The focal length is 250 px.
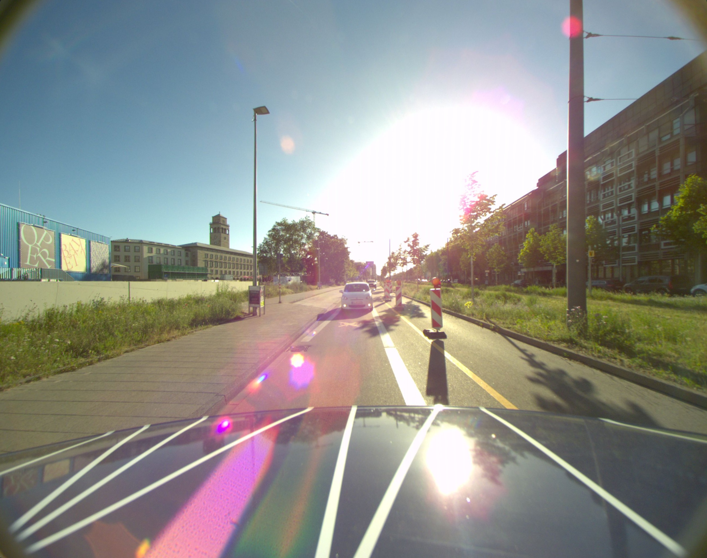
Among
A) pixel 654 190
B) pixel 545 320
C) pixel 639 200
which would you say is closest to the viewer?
pixel 545 320

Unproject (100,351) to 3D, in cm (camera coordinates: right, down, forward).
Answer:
(-529, 145, 517)

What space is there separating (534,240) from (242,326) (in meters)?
48.2

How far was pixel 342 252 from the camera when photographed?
2596 inches

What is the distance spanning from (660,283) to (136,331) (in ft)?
113

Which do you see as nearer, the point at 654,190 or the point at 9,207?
the point at 9,207

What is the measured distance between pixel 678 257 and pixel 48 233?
6770 centimetres

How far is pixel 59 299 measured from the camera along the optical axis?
7502 millimetres

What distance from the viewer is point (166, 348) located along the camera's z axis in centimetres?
592

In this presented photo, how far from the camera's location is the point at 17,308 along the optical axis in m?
6.55

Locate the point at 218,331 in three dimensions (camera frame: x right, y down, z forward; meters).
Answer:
(-4.33, 1.59, 7.88)

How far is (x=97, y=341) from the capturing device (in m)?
5.20

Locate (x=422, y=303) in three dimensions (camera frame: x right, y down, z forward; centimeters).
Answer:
(418, 134, 1536)

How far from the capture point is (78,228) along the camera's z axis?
30797mm

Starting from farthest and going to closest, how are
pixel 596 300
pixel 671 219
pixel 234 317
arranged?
pixel 671 219 → pixel 596 300 → pixel 234 317

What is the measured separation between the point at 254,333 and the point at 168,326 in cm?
222

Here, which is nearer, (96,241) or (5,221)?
(5,221)

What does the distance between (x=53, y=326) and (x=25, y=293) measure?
1584mm

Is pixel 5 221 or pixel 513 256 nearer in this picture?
pixel 5 221

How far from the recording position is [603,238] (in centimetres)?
3085

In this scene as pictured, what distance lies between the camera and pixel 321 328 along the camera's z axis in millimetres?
9131

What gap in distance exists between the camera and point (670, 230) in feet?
71.7

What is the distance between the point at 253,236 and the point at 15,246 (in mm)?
29615
